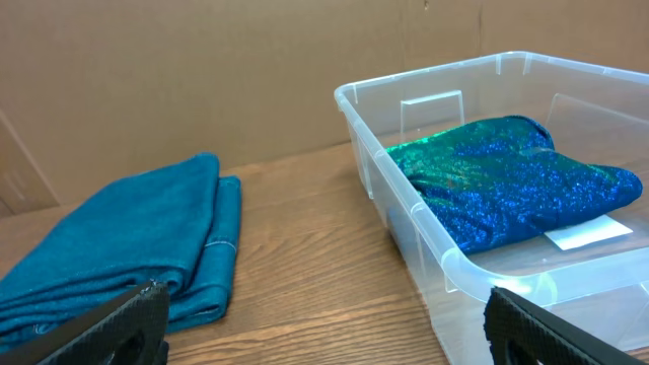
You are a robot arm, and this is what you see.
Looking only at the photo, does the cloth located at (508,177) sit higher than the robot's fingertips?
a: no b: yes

b

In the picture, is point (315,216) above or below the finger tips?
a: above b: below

a

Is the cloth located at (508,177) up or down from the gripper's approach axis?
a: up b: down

b

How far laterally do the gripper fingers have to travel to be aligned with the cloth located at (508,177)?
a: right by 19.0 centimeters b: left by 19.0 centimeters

a

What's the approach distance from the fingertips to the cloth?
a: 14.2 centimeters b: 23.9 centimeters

b

